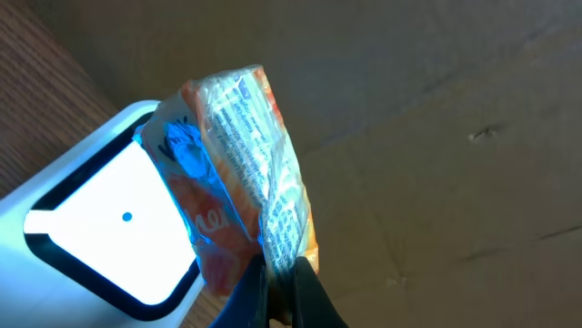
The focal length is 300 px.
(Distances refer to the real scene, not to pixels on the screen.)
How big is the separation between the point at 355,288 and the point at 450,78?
203 millimetres

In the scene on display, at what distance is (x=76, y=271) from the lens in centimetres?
10.9

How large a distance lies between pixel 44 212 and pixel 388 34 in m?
0.197

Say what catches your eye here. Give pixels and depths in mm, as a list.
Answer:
- orange snack packet (238,155): 81 mm
- white barcode scanner (95,232): 118 mm

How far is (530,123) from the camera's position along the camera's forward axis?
18.5 centimetres

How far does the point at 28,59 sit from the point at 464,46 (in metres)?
0.282

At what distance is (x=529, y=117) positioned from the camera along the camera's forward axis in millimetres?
183

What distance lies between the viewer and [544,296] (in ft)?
0.775

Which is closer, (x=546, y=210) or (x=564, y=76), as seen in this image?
(x=564, y=76)

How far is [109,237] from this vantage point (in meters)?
0.121

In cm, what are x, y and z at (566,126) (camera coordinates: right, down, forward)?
(17.2, -2.2, 18.0)

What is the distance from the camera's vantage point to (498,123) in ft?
0.620

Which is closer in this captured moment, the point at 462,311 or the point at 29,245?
the point at 29,245

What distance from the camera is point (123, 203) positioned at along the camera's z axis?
0.421 feet

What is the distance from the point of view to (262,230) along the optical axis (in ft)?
0.269

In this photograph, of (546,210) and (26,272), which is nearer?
(26,272)

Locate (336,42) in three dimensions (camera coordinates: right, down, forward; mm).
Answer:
(32, -79, 193)

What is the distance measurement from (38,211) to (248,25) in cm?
16.2
